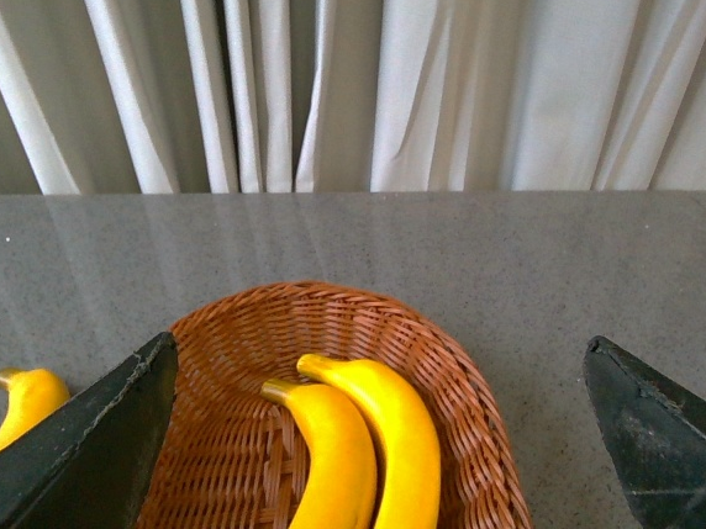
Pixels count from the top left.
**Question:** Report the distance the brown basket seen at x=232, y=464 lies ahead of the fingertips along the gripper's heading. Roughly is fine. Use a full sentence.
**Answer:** Only counting the approach direction, the brown basket seen at x=232, y=464 is forward of the fingertip plane by 12 cm.

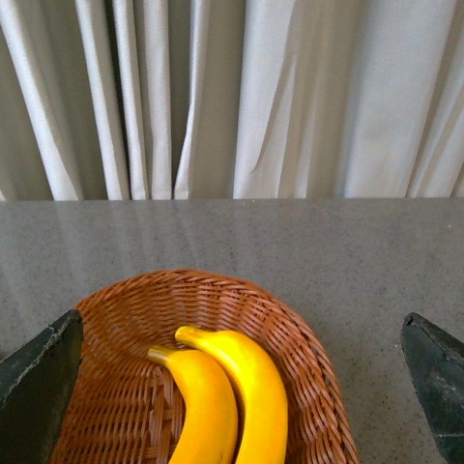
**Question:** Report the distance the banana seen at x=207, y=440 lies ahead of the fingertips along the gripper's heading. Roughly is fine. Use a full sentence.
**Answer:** Only counting the approach direction, the banana seen at x=207, y=440 is forward of the fingertip plane by 7 cm.

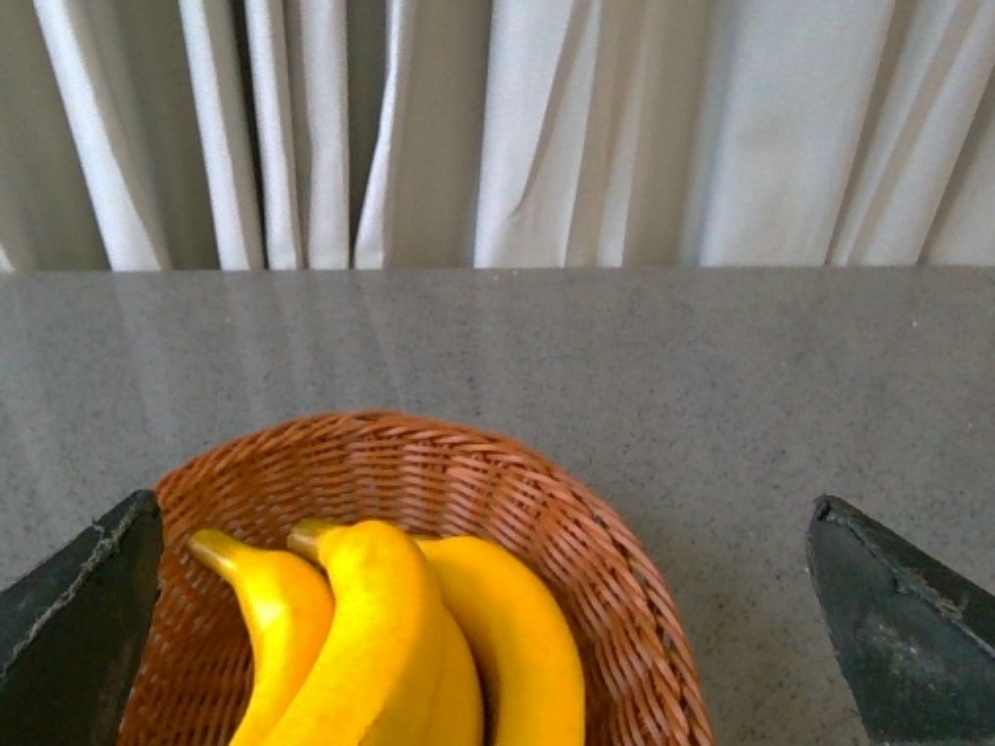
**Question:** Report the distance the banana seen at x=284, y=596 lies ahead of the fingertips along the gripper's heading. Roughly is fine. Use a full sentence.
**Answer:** Only counting the approach direction, the banana seen at x=284, y=596 is forward of the fingertip plane by 13 cm.

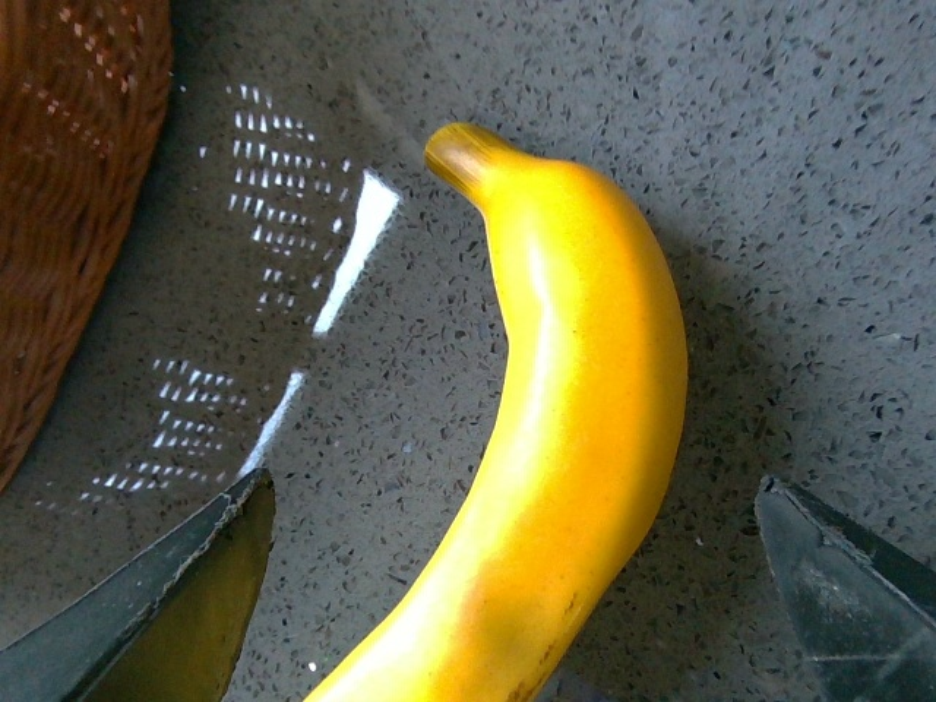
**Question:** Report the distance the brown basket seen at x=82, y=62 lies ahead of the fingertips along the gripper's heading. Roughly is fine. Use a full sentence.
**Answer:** Only counting the approach direction, the brown basket seen at x=82, y=62 is forward of the fingertip plane by 10 cm.

